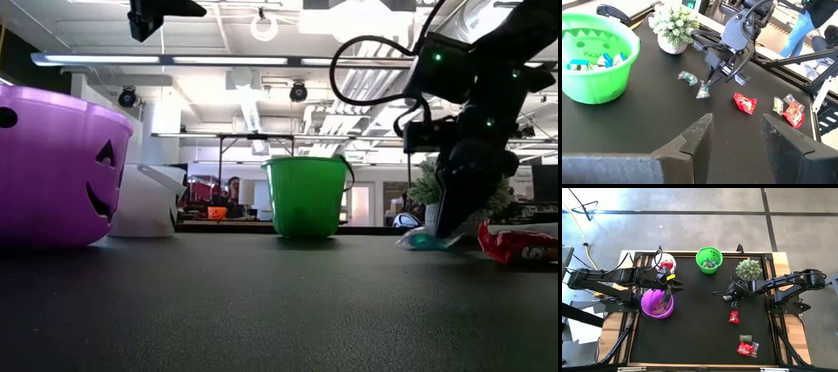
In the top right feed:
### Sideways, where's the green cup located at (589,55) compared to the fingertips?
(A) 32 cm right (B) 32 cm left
B

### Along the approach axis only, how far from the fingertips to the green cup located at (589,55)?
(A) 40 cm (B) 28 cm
B

